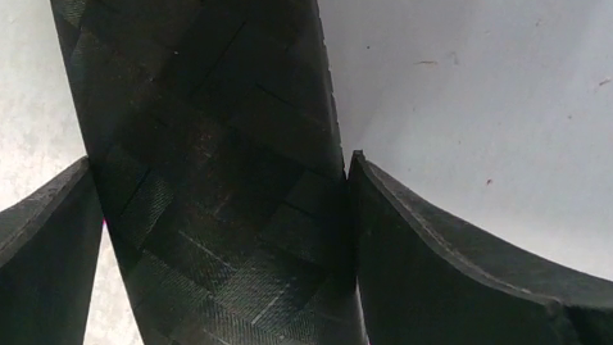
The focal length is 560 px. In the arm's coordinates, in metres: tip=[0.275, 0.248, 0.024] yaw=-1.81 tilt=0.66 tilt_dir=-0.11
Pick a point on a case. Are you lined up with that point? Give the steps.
Case: at (223, 175)
Spot straight below the gripper: (227, 174)
Gap right in the image ≈ 0.001 m
Gap up in the image ≈ 0.009 m
Image right, in the arm's axes = (cos(yaw), sin(yaw)) = (cos(-1.81), sin(-1.81)) = (-0.237, -0.972)
Image up, in the arm's axes = (-sin(yaw), cos(yaw)) = (0.972, -0.237)
Move = gap right × image right + gap up × image up = 0.001 × (-0.237, -0.972) + 0.009 × (0.972, -0.237) = (0.009, -0.003) m
New position = tip + move = (0.275, 0.248) + (0.009, -0.003) = (0.284, 0.245) m
Length of the move = √(0.009² + (-0.003)²) = 0.009 m
Lined up (within 0.02 m)? 0.009 < 0.02, so yes
